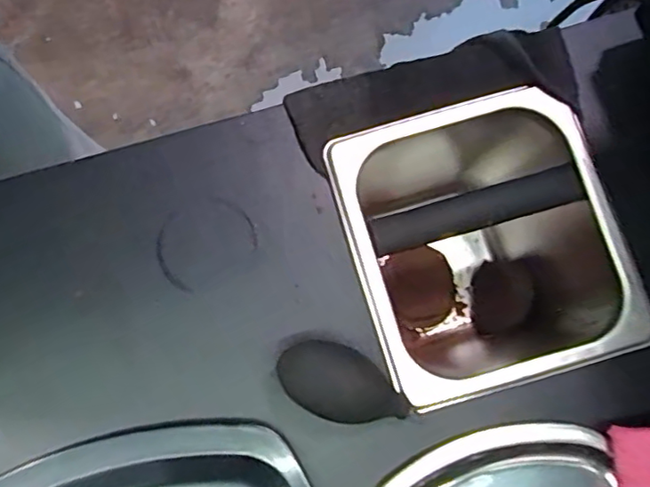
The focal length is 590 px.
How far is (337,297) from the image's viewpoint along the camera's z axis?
1.196 ft

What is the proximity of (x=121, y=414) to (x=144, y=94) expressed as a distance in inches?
46.51

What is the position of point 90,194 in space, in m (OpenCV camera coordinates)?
(-0.148, -0.031, 0.366)

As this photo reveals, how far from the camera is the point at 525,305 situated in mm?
466

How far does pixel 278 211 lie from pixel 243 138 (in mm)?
54

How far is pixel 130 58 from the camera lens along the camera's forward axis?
1407 millimetres

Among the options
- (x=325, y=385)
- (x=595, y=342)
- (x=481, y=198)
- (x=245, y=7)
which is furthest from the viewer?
(x=245, y=7)

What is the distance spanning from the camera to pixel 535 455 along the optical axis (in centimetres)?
34.6

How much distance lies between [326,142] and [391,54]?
3.726 feet

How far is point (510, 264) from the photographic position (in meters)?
0.500

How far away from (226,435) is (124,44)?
1293mm

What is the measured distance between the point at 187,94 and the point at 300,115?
3.568ft

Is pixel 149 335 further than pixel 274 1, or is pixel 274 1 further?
pixel 274 1

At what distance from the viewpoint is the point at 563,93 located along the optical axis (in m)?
0.396

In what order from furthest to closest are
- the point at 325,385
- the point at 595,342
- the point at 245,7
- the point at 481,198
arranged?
the point at 245,7, the point at 481,198, the point at 595,342, the point at 325,385

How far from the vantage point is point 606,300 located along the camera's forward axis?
383mm

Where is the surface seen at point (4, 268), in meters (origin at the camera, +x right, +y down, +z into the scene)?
(-0.198, 0.016, 0.355)

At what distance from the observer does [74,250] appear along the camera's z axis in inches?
14.24

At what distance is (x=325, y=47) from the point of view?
4.783 feet

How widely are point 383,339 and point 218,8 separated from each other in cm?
125.7

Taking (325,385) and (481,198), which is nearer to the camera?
(325,385)

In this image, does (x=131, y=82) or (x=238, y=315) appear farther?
(x=131, y=82)

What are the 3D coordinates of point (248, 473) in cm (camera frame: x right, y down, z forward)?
(-4.4, 13.3, 34.1)
